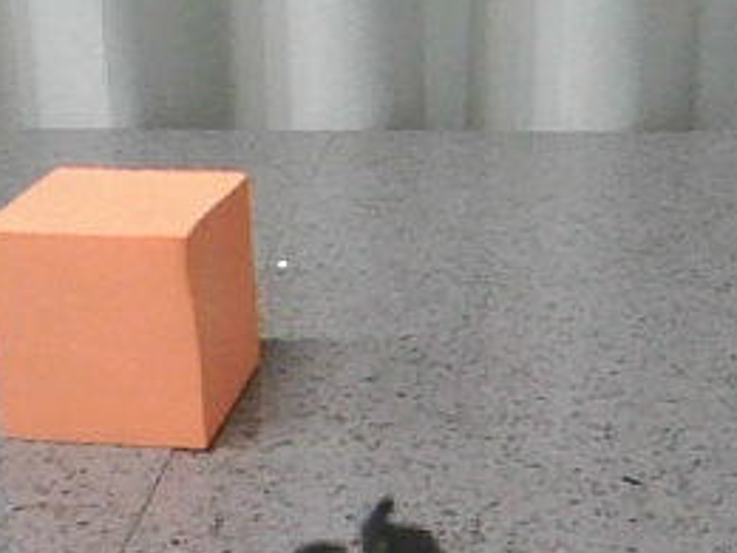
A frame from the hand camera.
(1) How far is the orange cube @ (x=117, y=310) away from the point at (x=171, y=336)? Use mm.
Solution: Approximately 16 mm
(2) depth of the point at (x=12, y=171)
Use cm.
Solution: Approximately 64.9 cm
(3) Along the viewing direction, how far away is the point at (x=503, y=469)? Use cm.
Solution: Approximately 37.1 cm
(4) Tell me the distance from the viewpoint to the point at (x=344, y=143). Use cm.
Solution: Approximately 69.0 cm
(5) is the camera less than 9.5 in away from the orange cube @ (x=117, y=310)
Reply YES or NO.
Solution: NO
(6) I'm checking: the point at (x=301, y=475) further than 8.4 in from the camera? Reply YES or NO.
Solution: YES
